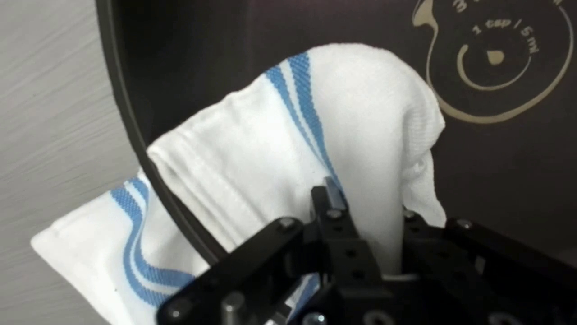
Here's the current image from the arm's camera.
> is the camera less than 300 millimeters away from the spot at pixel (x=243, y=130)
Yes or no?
Yes.
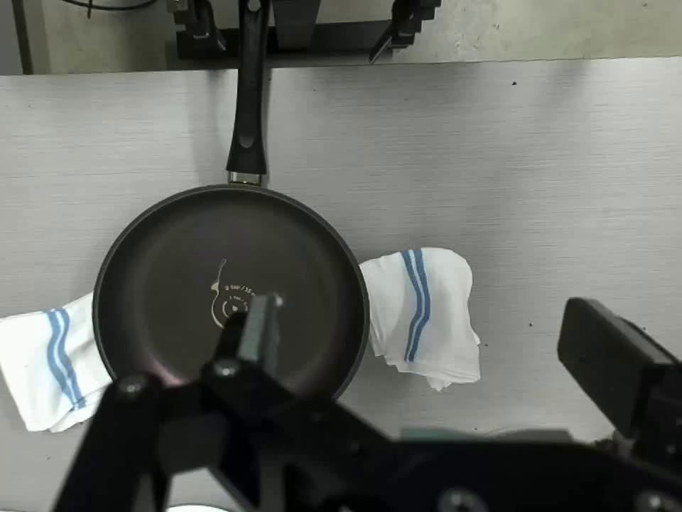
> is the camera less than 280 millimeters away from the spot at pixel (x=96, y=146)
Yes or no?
No.
